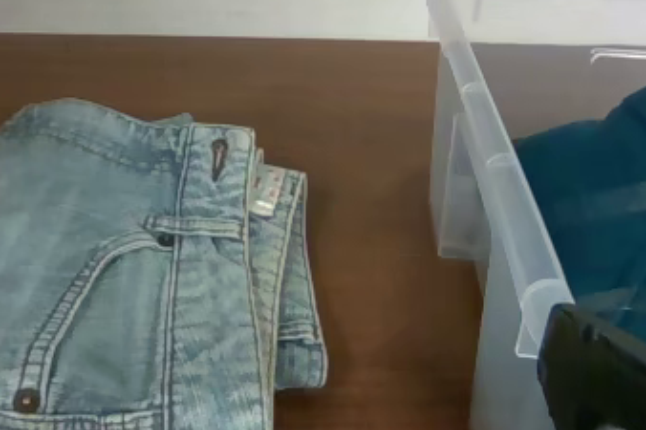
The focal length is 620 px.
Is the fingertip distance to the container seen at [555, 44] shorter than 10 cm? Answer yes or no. No.
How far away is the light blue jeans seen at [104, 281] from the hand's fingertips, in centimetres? 21.5
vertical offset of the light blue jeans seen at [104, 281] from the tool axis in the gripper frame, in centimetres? 12.6 down
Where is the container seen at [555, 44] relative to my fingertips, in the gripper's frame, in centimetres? 18.0 right, 4.5 down and 27.2 forward
